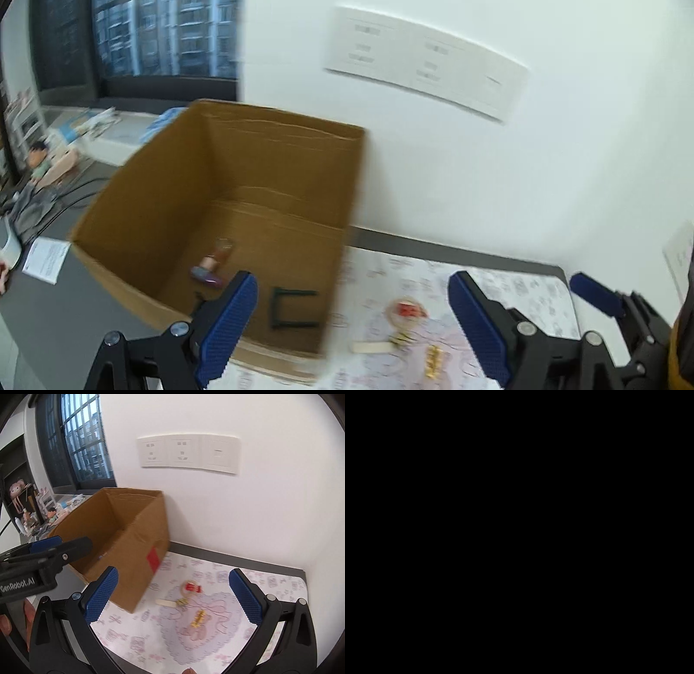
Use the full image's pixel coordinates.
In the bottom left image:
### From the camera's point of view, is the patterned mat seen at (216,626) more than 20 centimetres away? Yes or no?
Yes

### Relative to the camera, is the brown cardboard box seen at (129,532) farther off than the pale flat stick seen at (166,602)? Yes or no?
No

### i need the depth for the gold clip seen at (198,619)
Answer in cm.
29.3 centimetres

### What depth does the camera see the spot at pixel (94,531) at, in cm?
45.4 centimetres

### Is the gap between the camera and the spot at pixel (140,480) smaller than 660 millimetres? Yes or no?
Yes

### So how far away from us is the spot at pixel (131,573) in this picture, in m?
0.283 metres

